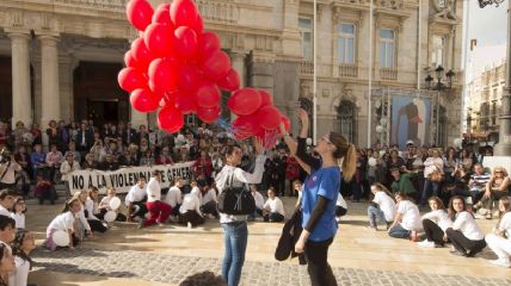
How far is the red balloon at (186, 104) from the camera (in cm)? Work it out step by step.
Endpoints: (174, 103), (195, 103)
Real size ≈ 27.3 cm
Size in the image = 195 - 174 = 21 px
Focal length ≈ 390 px
Distance from the camera = focal length × real size / size in the image = 390 × 27.3 / 21 = 507.0 cm
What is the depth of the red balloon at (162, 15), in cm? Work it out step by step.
Endpoints: (166, 2), (166, 25)
Real size ≈ 27.9 cm
Size in the image = 25 - 2 = 23 px
Distance from the camera = focal length × real size / size in the image = 390 × 27.9 / 23 = 473.1 cm
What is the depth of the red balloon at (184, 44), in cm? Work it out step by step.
Endpoints: (186, 26), (186, 59)
Real size ≈ 38.8 cm
Size in the image = 59 - 26 = 33 px
Distance from the camera = focal length × real size / size in the image = 390 × 38.8 / 33 = 458.5 cm
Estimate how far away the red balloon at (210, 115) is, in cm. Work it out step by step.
Endpoints: (196, 113), (220, 113)
Real size ≈ 31.4 cm
Size in the image = 220 - 196 = 24 px
Distance from the camera = focal length × real size / size in the image = 390 × 31.4 / 24 = 510.2 cm
